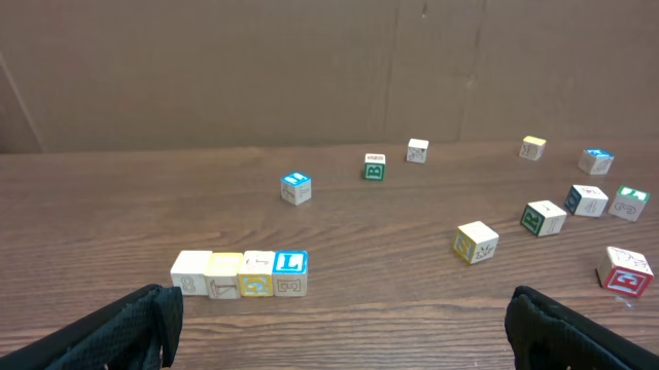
What's the real length of the blue-faced block at pixel column 291, row 268, longest dimension? (Unit: metres) A rough figure will do. Digits only. 0.04
Would you mind estimating how wide the blue-faced block at pixel column 291, row 268 is? (Unit: metres) A rough figure will do. Digits only. 0.03
Tell me the distance from the camera to the blue-faced block at pixel column 291, row 268. (Unit: metres) A rough figure will do. Digits only. 0.30
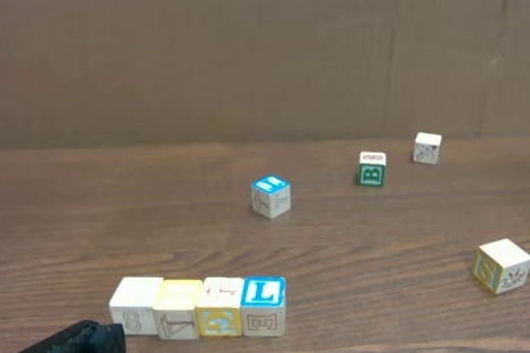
Would you mind estimating how wide the yellow cube at pixel column 217, row 305 is? (Unit: metres) A rough figure will do. Digits only. 0.03
Tell me the distance from the camera to the yellow cube at pixel column 217, row 305. (Unit: metres) A rough figure will do. Digits only. 0.29
